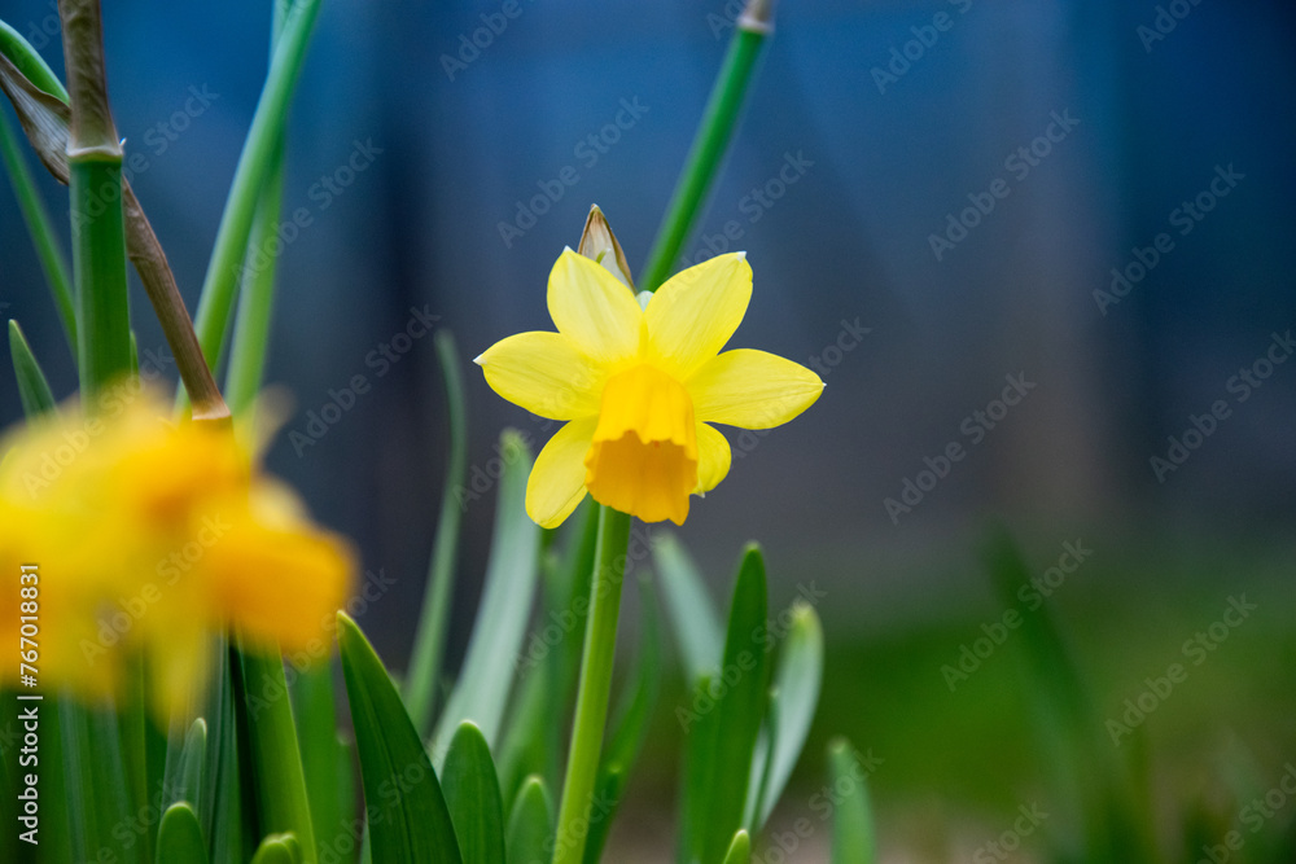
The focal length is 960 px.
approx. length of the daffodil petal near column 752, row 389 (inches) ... 0.9
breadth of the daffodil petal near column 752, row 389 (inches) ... 0.5
